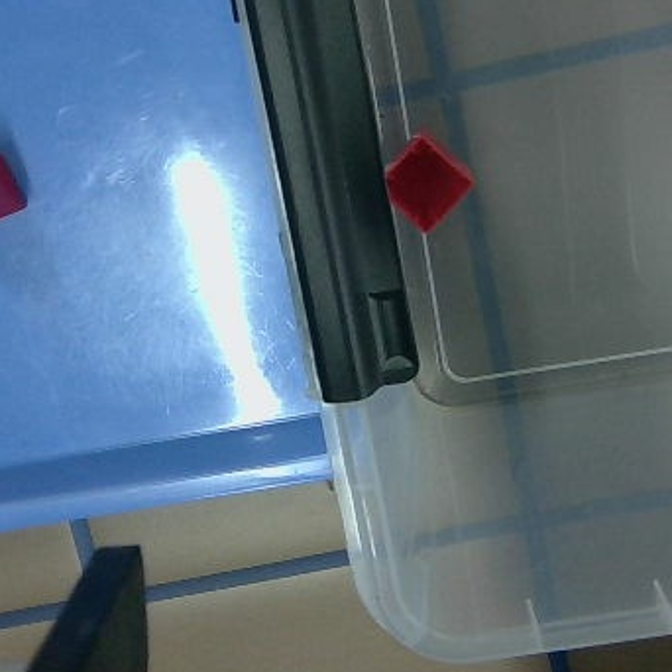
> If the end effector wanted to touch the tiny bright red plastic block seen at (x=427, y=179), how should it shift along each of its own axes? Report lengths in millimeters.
right: 20 millimeters, up: 54 millimeters, forward: 242 millimeters
